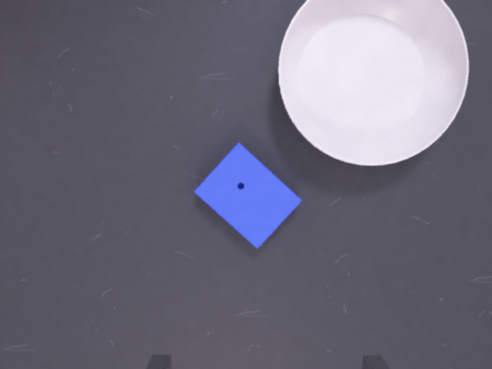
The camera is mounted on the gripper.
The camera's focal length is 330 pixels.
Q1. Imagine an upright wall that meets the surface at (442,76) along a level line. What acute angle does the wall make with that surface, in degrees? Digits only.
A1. 40

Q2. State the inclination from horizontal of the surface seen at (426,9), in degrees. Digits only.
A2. 62

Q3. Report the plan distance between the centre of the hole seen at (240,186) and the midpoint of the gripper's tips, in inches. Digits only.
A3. 2

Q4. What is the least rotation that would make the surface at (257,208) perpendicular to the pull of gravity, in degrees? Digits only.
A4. 0

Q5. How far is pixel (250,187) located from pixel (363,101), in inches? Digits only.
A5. 4

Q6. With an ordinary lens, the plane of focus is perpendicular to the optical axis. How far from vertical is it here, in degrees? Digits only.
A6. 87

